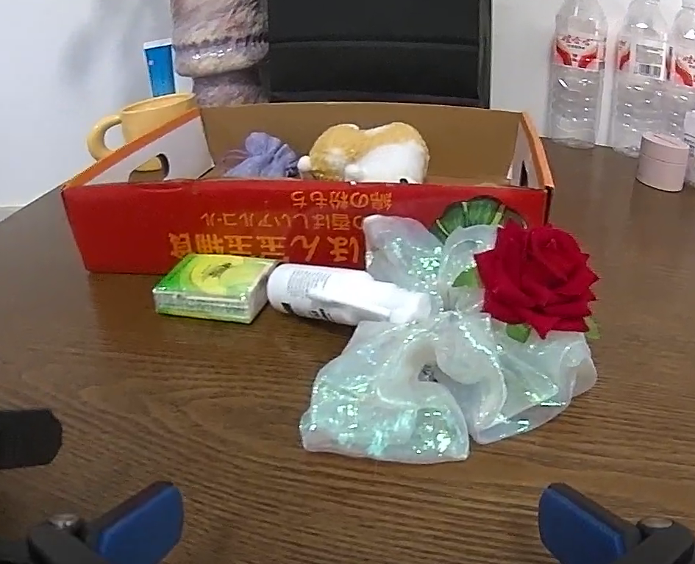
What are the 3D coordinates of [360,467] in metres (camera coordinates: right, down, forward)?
(0.005, 0.076, 0.215)

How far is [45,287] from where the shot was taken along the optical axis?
0.38 meters

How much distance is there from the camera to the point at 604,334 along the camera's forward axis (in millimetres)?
287

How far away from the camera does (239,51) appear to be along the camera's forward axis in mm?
653

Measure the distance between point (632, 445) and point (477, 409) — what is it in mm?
78

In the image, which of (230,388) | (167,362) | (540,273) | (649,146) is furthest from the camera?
(649,146)

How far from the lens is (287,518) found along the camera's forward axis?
0.19 m

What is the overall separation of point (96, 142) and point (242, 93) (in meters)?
0.20

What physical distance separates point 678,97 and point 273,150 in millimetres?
479

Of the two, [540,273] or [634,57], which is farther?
[634,57]

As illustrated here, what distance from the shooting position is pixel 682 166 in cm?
49.0

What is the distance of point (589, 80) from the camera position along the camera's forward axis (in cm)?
58.3

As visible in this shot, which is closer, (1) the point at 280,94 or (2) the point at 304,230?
(2) the point at 304,230

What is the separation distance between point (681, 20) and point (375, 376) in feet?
2.03

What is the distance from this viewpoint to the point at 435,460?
0.21 metres

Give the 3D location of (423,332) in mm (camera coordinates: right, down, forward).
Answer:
(31, 20, 217)

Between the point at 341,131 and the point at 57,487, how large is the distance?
0.36m

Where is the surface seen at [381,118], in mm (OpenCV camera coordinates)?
(31, -156, 505)

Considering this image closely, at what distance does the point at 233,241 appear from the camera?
1.130 ft

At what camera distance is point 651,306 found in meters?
0.31

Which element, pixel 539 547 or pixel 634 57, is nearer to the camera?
pixel 539 547

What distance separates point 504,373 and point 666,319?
0.16 metres

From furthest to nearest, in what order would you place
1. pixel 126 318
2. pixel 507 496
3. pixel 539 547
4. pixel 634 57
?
pixel 634 57 → pixel 126 318 → pixel 507 496 → pixel 539 547
